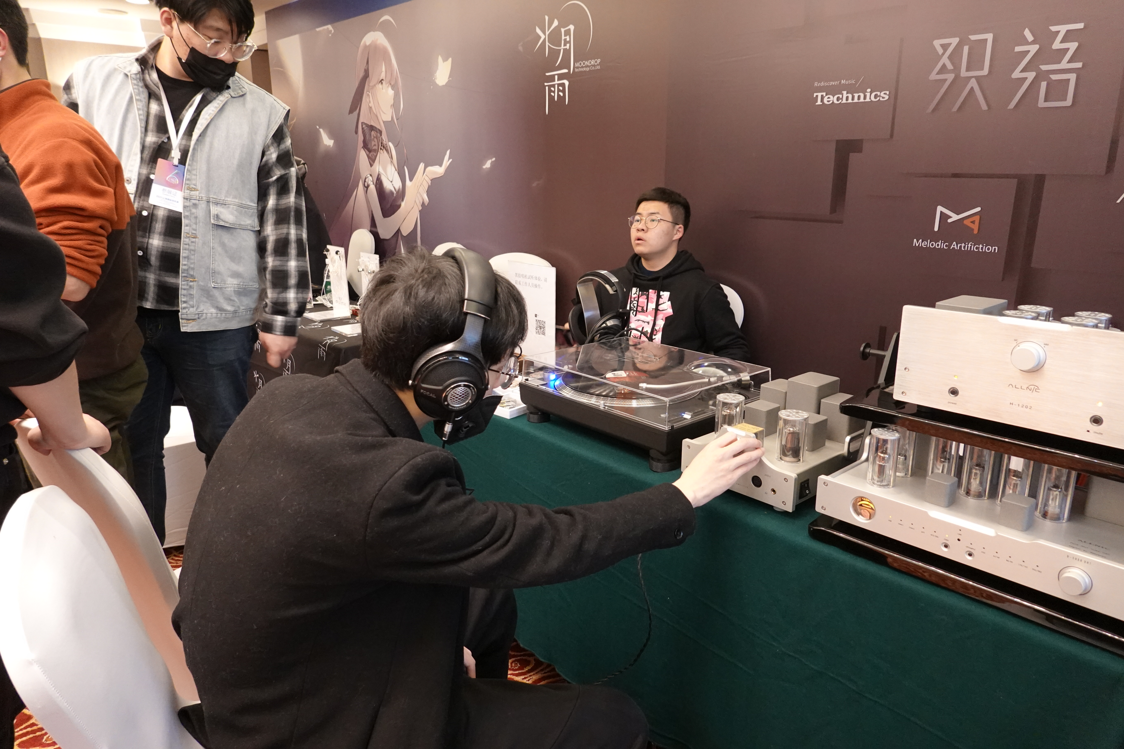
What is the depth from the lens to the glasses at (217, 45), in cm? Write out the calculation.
Edge pixels: (186, 24), (257, 45)
Real span parallel to the image plane ≈ 15.9 cm
Span in the image = √((257 - 186)² + (45 - 24)²) = 74 px
Focal length ≈ 750 px
Depth = focal length × real span / span in the image = 750 × 15.9 / 74 = 161.1 cm
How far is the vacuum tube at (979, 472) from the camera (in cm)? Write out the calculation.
Edge pixels: (979, 447), (979, 499)
Real span parallel to the image plane ≈ 7.7 cm
Span in the image = 499 - 447 = 52 px
Depth = focal length × real span / span in the image = 750 × 7.7 / 52 = 111.1 cm
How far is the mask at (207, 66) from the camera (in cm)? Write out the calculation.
Edge pixels: (177, 56), (234, 75)
Real span parallel to the image plane ≈ 13.1 cm
Span in the image = √((234 - 177)² + (75 - 56)²) = 60 px
Depth = focal length × real span / span in the image = 750 × 13.1 / 60 = 163.8 cm
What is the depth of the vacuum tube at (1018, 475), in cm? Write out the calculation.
Edge pixels: (1007, 455), (998, 500)
Real span parallel to the image plane ≈ 6.7 cm
Span in the image = √((1007 - 998)² + (500 - 455)²) = 46 px
Depth = focal length × real span / span in the image = 750 × 6.7 / 46 = 109.2 cm
